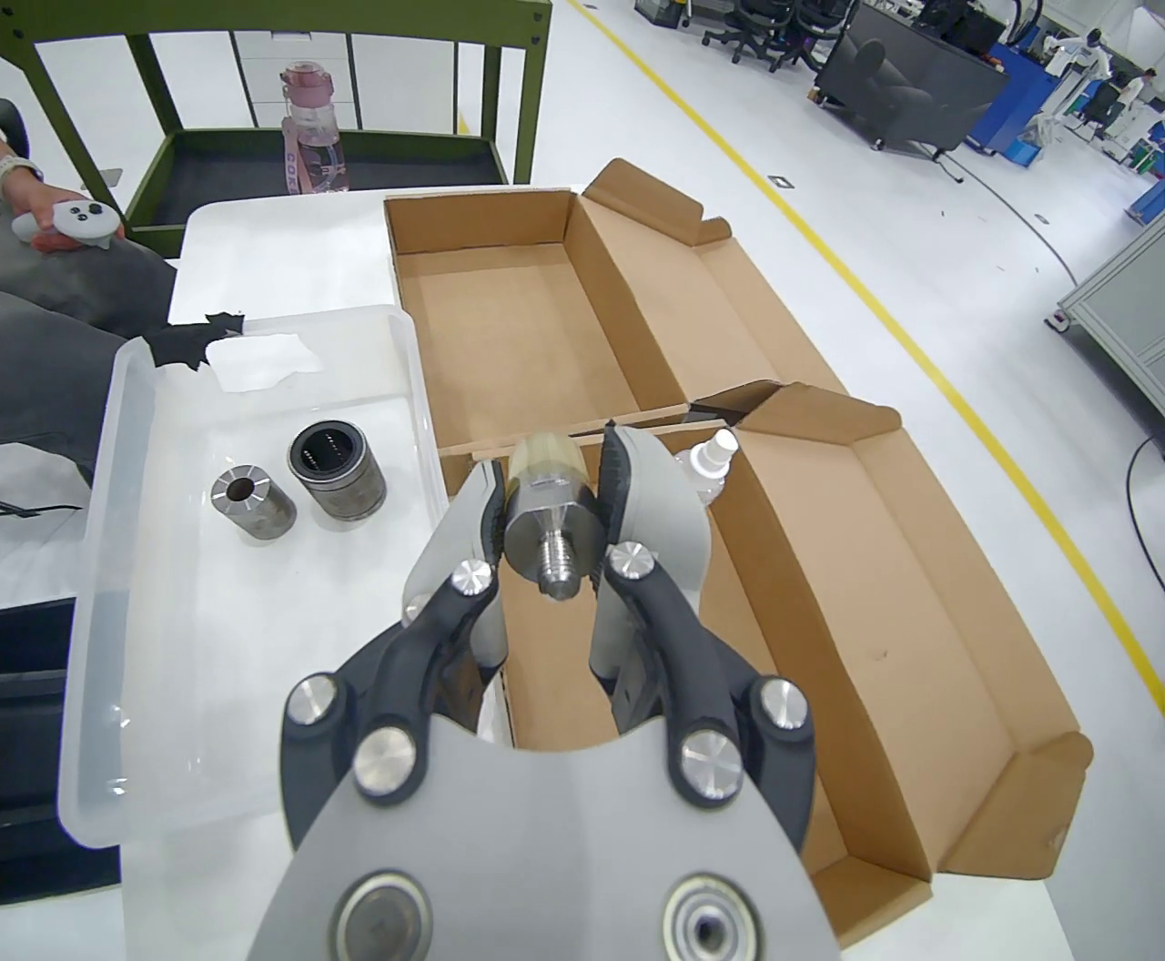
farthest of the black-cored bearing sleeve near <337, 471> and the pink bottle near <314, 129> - the pink bottle
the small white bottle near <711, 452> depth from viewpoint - 26.3 cm
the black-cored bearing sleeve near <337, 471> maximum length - 8.0 cm
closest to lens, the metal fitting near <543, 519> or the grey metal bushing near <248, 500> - the metal fitting
